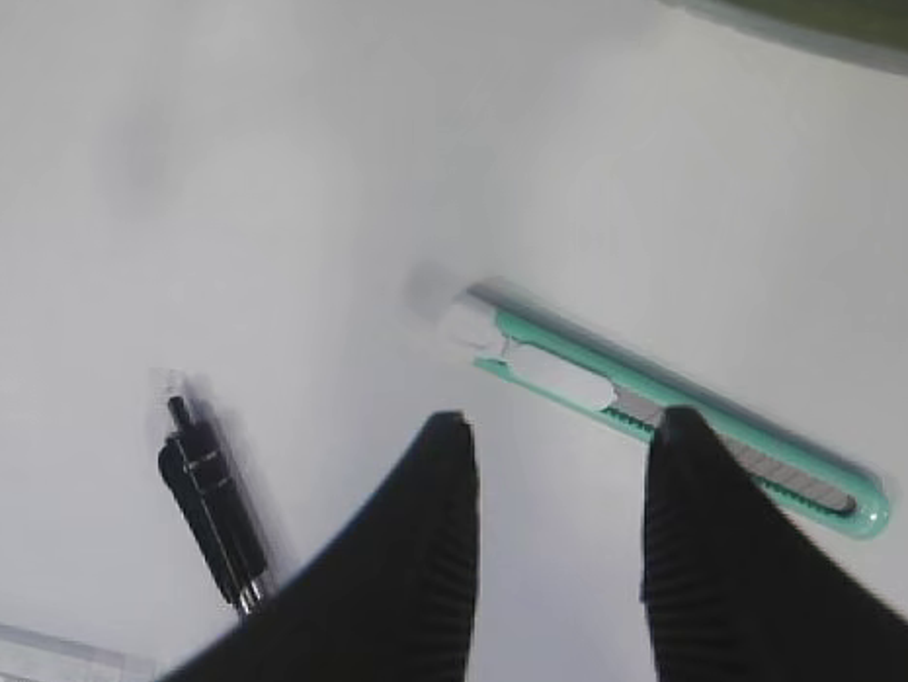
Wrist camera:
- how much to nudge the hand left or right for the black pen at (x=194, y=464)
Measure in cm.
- 9.1 cm left
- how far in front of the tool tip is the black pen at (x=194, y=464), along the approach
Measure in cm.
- 10.3 cm
